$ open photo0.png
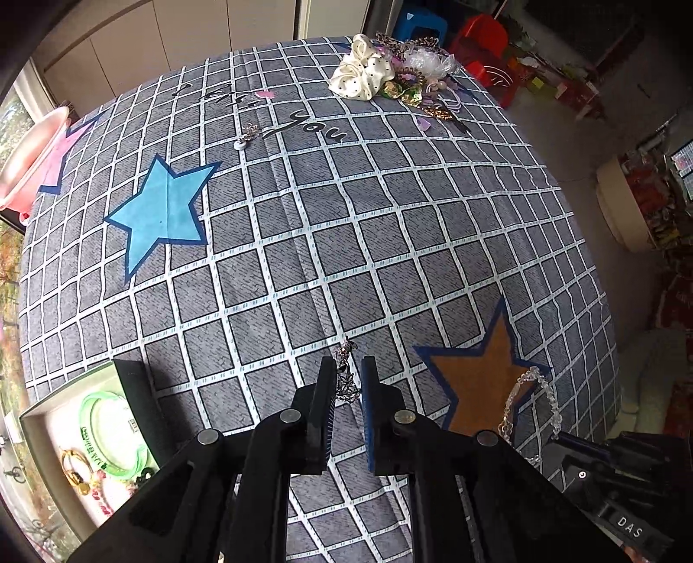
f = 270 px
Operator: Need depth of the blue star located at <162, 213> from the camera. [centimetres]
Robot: 19 cm
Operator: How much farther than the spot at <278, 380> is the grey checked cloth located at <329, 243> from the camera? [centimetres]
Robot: 3 cm
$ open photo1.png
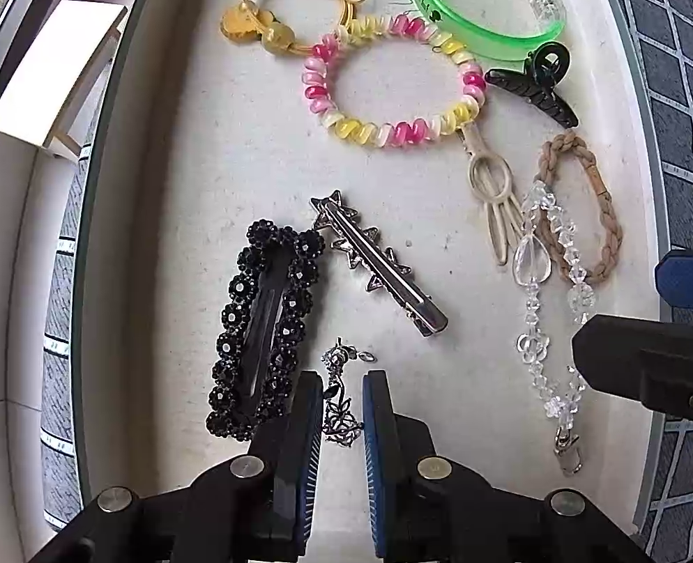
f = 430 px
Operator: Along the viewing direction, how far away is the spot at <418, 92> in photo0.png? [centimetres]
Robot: 26 cm
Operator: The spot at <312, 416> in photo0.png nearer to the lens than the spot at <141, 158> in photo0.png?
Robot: Yes
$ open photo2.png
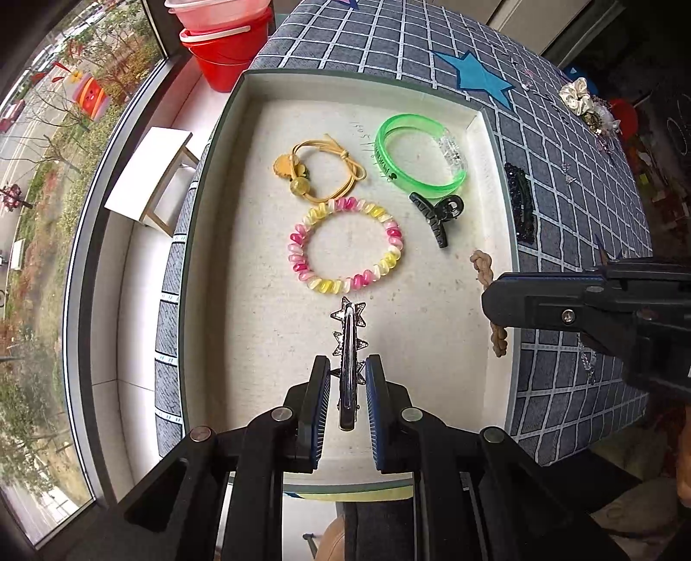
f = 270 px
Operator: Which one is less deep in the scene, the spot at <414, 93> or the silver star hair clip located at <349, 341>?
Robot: The silver star hair clip located at <349, 341>
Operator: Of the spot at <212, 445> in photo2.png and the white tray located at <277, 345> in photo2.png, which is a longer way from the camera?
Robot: The white tray located at <277, 345> in photo2.png
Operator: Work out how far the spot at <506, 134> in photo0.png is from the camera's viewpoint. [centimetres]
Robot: 30 cm
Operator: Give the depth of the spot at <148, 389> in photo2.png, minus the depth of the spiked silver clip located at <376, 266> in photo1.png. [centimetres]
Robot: 48 cm
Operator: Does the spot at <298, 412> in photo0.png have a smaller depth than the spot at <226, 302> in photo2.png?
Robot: Yes
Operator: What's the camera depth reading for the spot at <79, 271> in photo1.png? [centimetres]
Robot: 12 cm
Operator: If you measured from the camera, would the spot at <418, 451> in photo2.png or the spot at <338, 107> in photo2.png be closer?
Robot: The spot at <418, 451> in photo2.png
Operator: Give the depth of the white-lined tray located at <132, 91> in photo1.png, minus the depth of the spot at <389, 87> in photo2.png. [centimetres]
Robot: -3 cm
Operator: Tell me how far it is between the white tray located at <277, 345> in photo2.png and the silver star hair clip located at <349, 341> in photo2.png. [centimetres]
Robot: 6 cm
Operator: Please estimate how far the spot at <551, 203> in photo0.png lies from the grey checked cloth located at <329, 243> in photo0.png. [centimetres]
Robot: 32 cm
